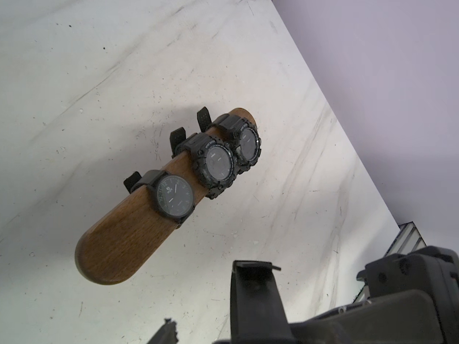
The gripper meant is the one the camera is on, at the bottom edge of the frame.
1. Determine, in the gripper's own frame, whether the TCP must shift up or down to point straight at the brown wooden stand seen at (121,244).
down
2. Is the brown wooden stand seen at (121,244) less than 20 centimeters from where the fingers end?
yep
